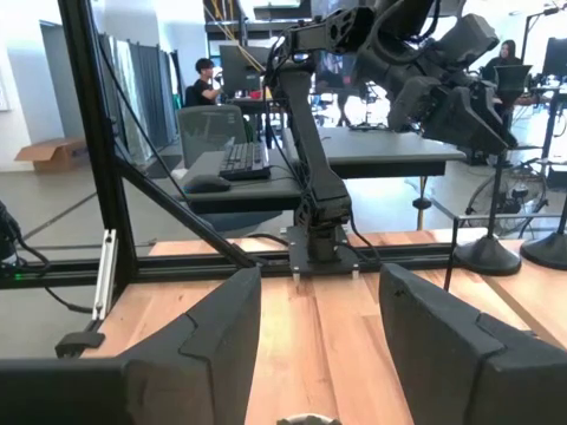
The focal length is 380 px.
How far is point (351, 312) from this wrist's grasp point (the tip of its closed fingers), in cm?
50.3

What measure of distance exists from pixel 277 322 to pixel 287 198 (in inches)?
17.56

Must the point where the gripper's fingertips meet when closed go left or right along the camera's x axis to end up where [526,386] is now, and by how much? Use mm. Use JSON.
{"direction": "right", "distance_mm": 22}

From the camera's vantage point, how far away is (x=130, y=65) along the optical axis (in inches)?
196.43

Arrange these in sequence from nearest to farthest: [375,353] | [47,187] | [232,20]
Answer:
[375,353]
[47,187]
[232,20]

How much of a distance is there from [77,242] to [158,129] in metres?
2.946

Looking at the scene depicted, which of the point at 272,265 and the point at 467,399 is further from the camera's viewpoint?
the point at 272,265

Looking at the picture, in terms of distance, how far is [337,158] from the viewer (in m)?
0.956

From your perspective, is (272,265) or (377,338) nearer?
(377,338)

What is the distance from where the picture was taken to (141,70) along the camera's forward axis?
5124 millimetres

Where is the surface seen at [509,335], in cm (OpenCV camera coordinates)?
(3.9, 2.1, 6.5)

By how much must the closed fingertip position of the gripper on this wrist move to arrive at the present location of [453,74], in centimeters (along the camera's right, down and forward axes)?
(17.0, -16.6, 29.5)

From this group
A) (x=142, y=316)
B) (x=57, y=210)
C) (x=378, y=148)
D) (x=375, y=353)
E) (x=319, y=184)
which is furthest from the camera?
(x=57, y=210)

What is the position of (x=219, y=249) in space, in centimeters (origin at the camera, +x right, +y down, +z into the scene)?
(-11.3, 6.5, 67.4)

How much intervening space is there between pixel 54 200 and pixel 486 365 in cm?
445.8

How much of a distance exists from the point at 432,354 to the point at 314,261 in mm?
625

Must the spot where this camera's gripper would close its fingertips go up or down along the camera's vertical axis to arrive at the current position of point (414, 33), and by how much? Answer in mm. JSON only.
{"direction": "up", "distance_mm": 221}

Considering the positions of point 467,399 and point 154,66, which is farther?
point 154,66

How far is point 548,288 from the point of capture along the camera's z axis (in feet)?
1.197

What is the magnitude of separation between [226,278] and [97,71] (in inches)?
15.47

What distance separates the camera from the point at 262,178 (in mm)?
1074

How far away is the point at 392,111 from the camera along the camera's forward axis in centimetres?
38.3

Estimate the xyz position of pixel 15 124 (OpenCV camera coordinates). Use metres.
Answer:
(-3.305, -1.087, 4.707)

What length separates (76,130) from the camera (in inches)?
212.78

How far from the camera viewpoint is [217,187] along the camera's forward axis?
978mm

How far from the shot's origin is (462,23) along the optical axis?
386mm

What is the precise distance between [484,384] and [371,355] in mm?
470
